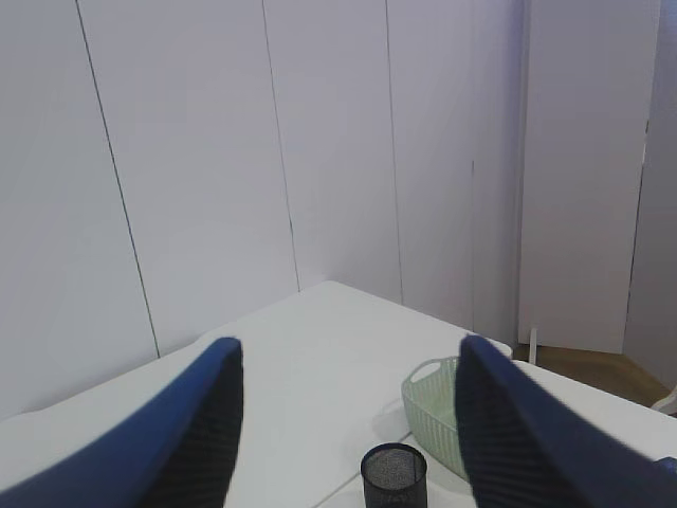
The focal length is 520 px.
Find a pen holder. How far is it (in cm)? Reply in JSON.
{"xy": [394, 477], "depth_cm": 68.1}
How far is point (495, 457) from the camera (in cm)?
9.3
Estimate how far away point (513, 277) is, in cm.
217.4
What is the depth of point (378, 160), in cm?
151.4
